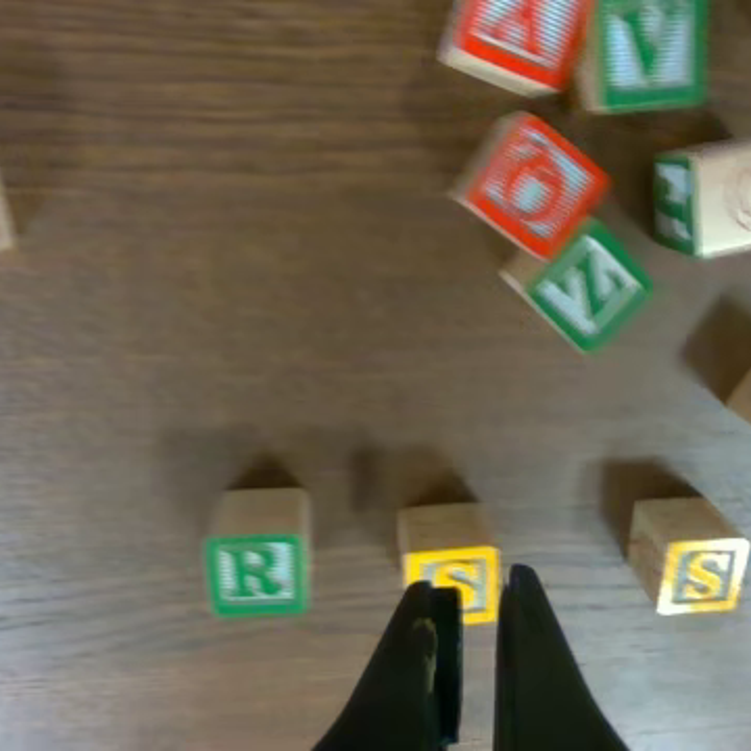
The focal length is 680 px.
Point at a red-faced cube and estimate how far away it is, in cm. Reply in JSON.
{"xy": [528, 186], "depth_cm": 19.1}
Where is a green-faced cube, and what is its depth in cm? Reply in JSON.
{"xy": [645, 53], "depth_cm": 18.3}
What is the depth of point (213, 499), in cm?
24.1
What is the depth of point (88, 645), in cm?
25.2
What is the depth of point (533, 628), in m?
0.079
